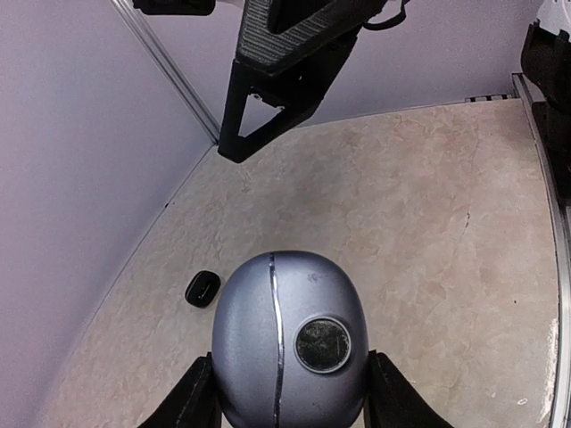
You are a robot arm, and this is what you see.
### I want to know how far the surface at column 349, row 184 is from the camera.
Looking through the camera, the surface at column 349, row 184 is about 43.8 cm away.

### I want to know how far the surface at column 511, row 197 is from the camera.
Looking through the camera, the surface at column 511, row 197 is about 29.0 cm away.

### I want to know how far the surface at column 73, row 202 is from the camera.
Looking through the camera, the surface at column 73, row 202 is about 54.4 cm away.

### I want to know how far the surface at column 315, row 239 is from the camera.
Looking through the camera, the surface at column 315, row 239 is about 39.8 cm away.

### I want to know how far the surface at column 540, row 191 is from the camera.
Looking through the camera, the surface at column 540, row 191 is about 27.2 cm away.

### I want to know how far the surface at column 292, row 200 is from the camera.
Looking through the camera, the surface at column 292, row 200 is about 47.6 cm away.

